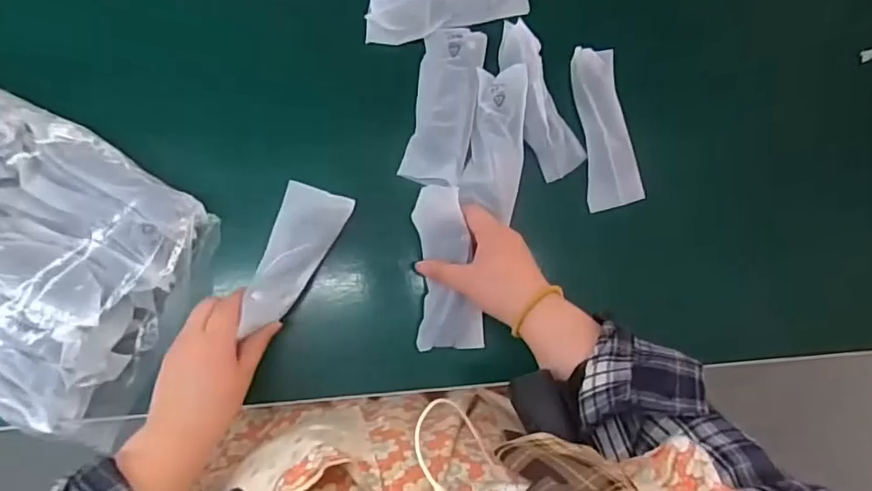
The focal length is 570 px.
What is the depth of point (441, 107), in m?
0.513
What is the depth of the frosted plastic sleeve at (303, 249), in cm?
48.6
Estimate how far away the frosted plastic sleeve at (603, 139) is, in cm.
53.4
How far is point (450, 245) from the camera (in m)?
0.494
